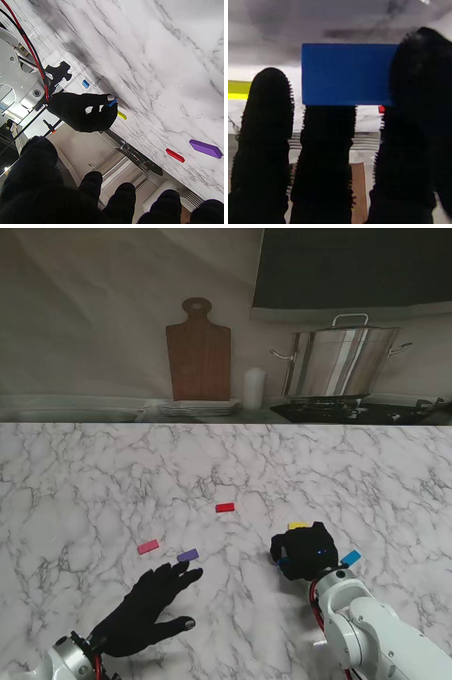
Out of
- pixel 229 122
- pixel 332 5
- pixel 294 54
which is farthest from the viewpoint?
pixel 229 122

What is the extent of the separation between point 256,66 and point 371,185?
564mm

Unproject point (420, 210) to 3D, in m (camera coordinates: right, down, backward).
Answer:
(0.029, 0.037, -0.115)

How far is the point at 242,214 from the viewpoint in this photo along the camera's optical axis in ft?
0.31

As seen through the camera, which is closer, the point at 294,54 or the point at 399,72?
the point at 399,72

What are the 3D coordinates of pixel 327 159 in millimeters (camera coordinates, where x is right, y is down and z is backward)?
(-6, 19, -119)

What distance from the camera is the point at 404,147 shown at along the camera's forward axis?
0.12m

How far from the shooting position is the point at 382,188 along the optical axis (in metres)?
0.12

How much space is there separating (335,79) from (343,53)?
0.01m

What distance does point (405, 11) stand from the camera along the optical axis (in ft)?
0.30

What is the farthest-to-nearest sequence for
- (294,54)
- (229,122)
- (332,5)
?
(229,122) → (294,54) → (332,5)

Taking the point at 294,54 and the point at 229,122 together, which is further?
the point at 229,122

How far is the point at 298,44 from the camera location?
11.3 centimetres

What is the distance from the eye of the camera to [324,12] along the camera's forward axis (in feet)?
0.29

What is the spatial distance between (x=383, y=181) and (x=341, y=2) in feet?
0.24

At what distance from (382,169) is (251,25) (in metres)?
0.07

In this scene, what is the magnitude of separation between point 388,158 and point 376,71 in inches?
1.43

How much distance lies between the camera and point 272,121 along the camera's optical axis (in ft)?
0.34

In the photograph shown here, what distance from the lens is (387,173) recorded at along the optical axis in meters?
0.12

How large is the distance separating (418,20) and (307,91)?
0.149 feet

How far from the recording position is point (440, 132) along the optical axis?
69 mm

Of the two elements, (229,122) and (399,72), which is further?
(229,122)

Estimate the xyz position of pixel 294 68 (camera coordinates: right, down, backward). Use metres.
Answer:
(-0.023, -0.022, -0.145)
